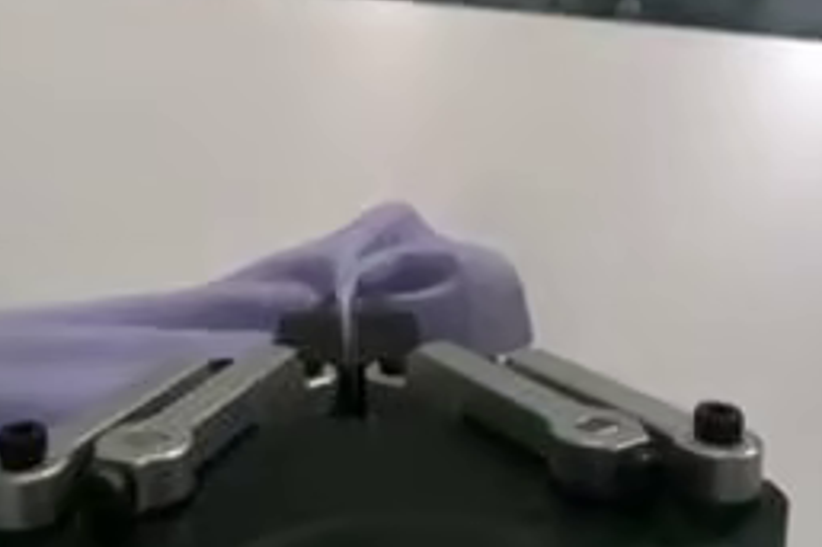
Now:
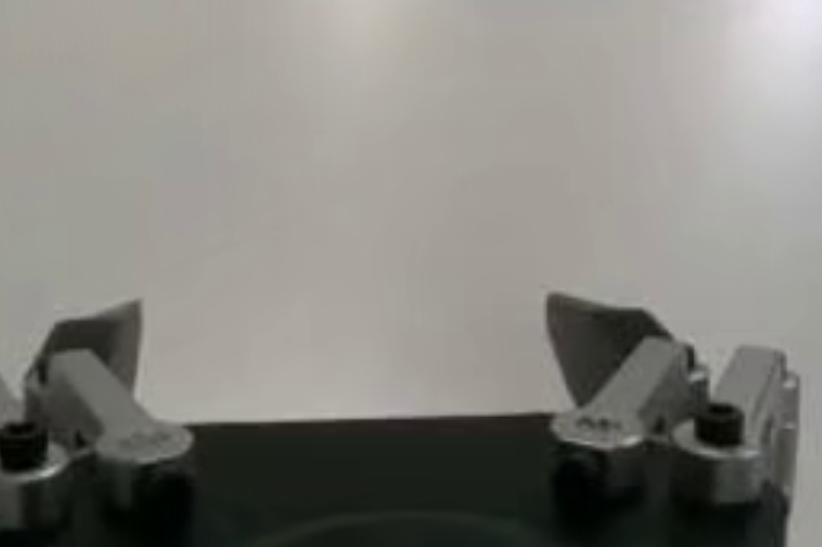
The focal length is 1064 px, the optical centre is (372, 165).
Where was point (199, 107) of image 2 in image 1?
[166, 168]
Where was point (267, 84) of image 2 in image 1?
[248, 142]
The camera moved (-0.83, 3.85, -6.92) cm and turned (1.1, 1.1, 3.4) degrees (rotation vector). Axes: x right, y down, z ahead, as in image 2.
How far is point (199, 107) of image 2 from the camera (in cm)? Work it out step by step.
Same point in image 1: (166, 168)
Lens distortion: small
Without the rotation = (166, 168) rotated by (-1.1, -1.1, -3.4) degrees = (146, 201)
Shift in y = 201 - 107 = 94 px
Pixels from centre = 201 - 165 = 36 px
Depth = (focal length × move down - pixels from centre × move ahead) / shift = (1064 × 3.85 - 36 × (-6.92)) / 94 = (4096.4 - (-249.12)) / 94 = 4345.52 / 94 = 46.2 cm
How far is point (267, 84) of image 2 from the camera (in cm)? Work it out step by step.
Same point in image 1: (248, 142)
Lens distortion: small
Without the rotation = (248, 142) rotated by (-1.1, -1.1, -3.4) degrees = (227, 170)
Shift in y = 170 - 84 = 86 px
Pixels from centre = 170 - 165 = 5 px
Depth = (focal length × move down - pixels from centre × move ahead) / shift = (1064 × 3.85 - 5 × (-6.92)) / 86 = (4096.4 - (-34.6)) / 86 = 4131 / 86 = 48.0 cm
